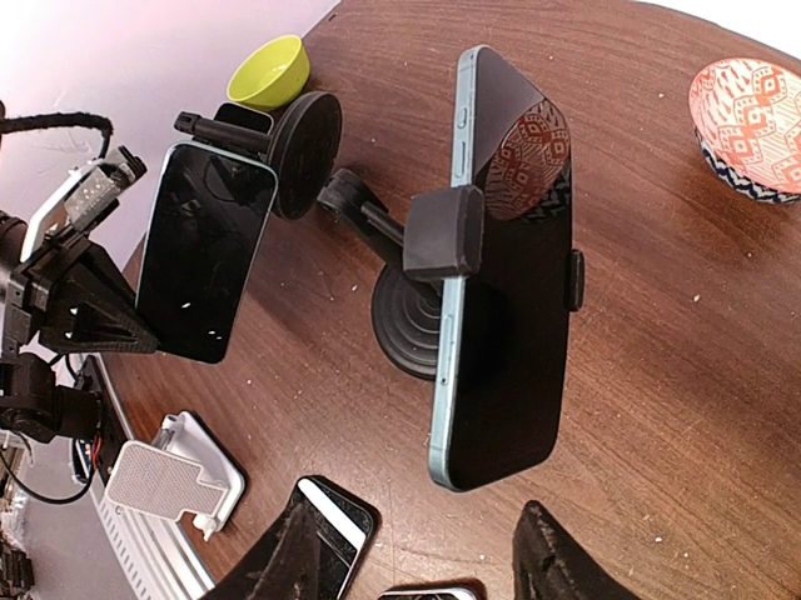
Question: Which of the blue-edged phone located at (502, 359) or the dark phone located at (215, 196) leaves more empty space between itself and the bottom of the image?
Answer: the dark phone

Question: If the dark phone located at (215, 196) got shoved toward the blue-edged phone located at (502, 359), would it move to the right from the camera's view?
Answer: yes

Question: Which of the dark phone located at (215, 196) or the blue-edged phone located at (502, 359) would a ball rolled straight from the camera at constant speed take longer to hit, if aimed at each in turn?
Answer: the dark phone

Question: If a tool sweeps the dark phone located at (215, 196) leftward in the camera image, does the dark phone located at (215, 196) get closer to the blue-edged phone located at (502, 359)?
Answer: no

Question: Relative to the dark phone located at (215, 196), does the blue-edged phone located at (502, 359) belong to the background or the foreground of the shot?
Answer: the foreground

